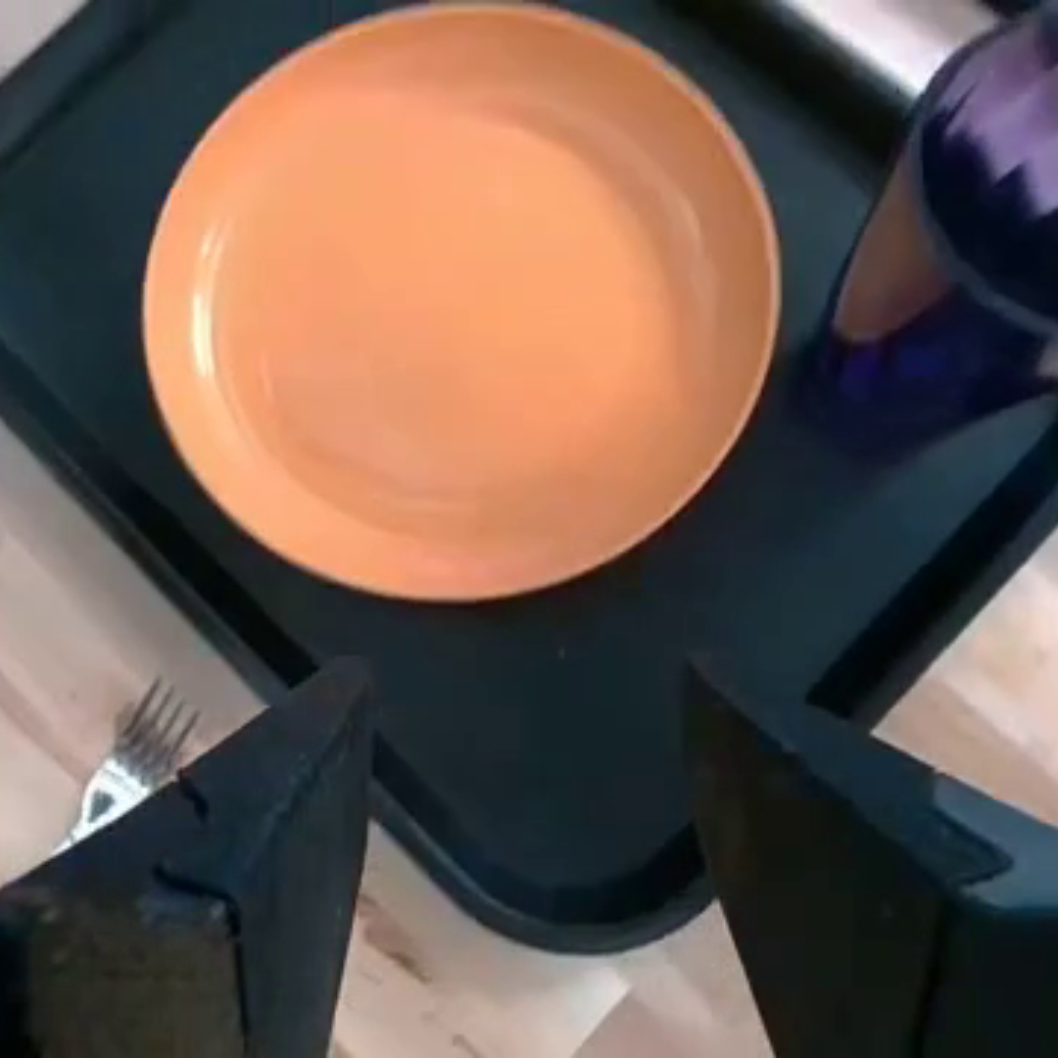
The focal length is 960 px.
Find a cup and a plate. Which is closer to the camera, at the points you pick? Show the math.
Cup: at (1044, 239), depth: about 29.2 cm
Plate: at (459, 295), depth: about 40.4 cm
Comparison: 29.2 < 40.4
Closer to the camera: cup
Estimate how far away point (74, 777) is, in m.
0.39
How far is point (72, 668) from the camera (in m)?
0.40
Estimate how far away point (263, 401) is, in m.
0.40
